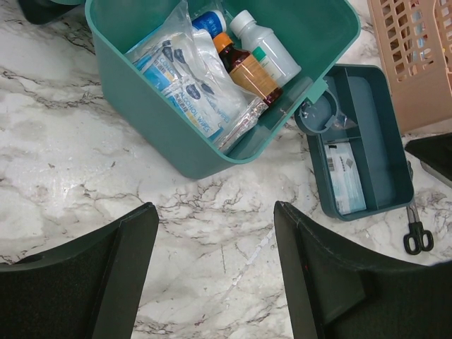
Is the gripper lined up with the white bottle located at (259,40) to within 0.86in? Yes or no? no
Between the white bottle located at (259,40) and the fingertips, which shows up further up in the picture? the white bottle located at (259,40)
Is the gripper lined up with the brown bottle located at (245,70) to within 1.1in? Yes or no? no
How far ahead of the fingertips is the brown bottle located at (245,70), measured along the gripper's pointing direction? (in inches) approx. 8.1in
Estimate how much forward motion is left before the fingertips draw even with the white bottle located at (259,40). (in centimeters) approx. 24.6cm
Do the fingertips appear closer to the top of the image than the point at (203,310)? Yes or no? yes
